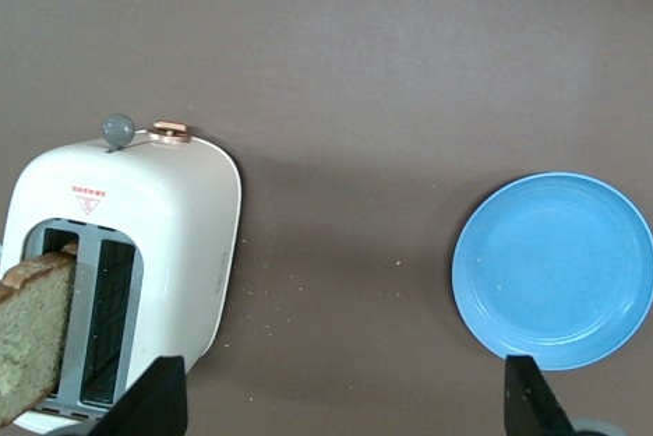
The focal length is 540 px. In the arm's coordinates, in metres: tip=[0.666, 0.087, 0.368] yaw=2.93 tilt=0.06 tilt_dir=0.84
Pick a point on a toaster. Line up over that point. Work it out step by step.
Toaster: at (145, 199)
Where the gripper would land: (382, 172)
Gap right in the picture ≈ -0.161 m
Gap up in the picture ≈ 0.009 m (measured parallel to the ground, though from here the point appears below the landing spot)
Picture right, in the arm's axes = (cos(yaw), sin(yaw)) = (cos(2.93), sin(2.93)) = (-0.978, 0.210)
Picture up, in the arm's axes = (-sin(yaw), cos(yaw)) = (-0.210, -0.978)
Move = gap right · picture right + gap up · picture up = -0.161 · (-0.978, 0.210) + 0.009 · (-0.210, -0.978) = (0.156, -0.043) m
Target = tip + move = (0.666, 0.087) + (0.156, -0.043) = (0.822, 0.044) m
Distance to move = √(0.156² + (-0.043)²) = 0.162 m
Already lined up (within 0.02 m)? 0.162 ≥ 0.02, so no
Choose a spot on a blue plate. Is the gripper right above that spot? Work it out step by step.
Blue plate: at (554, 269)
Where the gripper would land: (382, 172)
Gap right in the picture ≈ 0.171 m
Gap up in the picture ≈ -0.099 m
Picture right, in the arm's axes = (cos(yaw), sin(yaw)) = (cos(2.93), sin(2.93)) = (-0.978, 0.210)
Picture up, in the arm's axes = (-sin(yaw), cos(yaw)) = (-0.210, -0.978)
Move = gap right · picture right + gap up · picture up = 0.171 · (-0.978, 0.210) + (-0.099) · (-0.210, -0.978) = (-0.146, 0.133) m
Target = tip + move = (0.666, 0.087) + (-0.146, 0.133) = (0.520, 0.220) m
Distance to move = √((-0.146)² + 0.133²) = 0.197 m
Lined up (within 0.02 m)? 0.197 ≥ 0.02, so no
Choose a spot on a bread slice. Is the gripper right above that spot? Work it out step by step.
Bread slice: at (3, 344)
Where the gripper would land: (382, 172)
Gap right in the picture ≈ -0.235 m
Gap up in the picture ≈ -0.073 m
Picture right, in the arm's axes = (cos(yaw), sin(yaw)) = (cos(2.93), sin(2.93)) = (-0.978, 0.210)
Picture up, in the arm's axes = (-sin(yaw), cos(yaw)) = (-0.210, -0.978)
Move = gap right · picture right + gap up · picture up = -0.235 · (-0.978, 0.210) + (-0.073) · (-0.210, -0.978) = (0.245, 0.022) m
Target = tip + move = (0.666, 0.087) + (0.245, 0.022) = (0.911, 0.109) m
Distance to move = √(0.245² + 0.022²) = 0.246 m
Lined up (within 0.02 m)? 0.246 ≥ 0.02, so no
